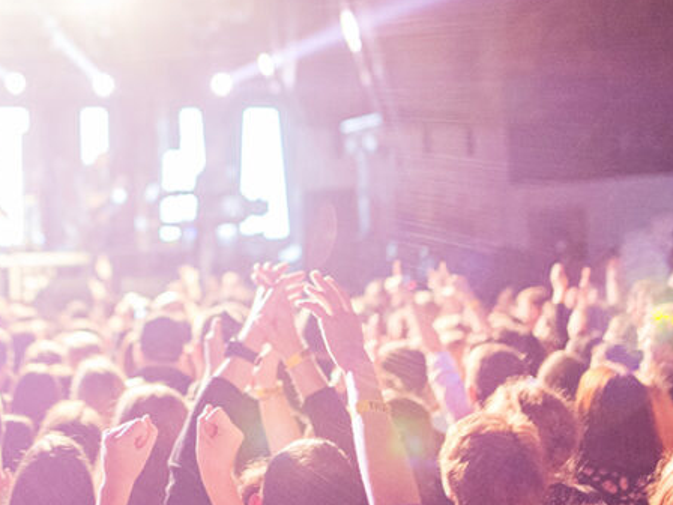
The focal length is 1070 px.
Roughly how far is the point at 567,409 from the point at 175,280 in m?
13.3

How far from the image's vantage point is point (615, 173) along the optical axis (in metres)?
13.5

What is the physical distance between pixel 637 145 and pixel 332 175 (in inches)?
311

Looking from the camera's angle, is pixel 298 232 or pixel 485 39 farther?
pixel 298 232

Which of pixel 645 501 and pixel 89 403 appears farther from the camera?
pixel 89 403

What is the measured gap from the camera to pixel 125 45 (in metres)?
18.5

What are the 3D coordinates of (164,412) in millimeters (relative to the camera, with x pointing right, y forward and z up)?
(-506, 3136, -472)

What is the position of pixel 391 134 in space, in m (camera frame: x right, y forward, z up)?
(0.80, 16.12, 1.76)

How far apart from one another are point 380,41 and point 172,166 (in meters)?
6.92

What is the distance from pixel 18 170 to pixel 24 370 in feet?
56.4

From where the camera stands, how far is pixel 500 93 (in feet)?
45.9

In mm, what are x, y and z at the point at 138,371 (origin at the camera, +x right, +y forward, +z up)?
(-847, 4556, -515)

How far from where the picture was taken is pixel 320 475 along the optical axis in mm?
2001

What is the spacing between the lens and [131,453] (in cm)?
199

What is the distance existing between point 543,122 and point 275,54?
183 inches

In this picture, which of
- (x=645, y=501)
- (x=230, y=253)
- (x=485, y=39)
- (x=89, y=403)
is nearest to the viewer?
(x=645, y=501)

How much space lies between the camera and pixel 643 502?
2797mm

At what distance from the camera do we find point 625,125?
13425mm

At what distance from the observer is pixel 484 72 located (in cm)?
1414

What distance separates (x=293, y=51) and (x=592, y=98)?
5073 millimetres

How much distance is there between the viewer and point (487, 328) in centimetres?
554

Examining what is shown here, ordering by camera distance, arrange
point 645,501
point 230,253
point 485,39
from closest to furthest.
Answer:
point 645,501, point 485,39, point 230,253
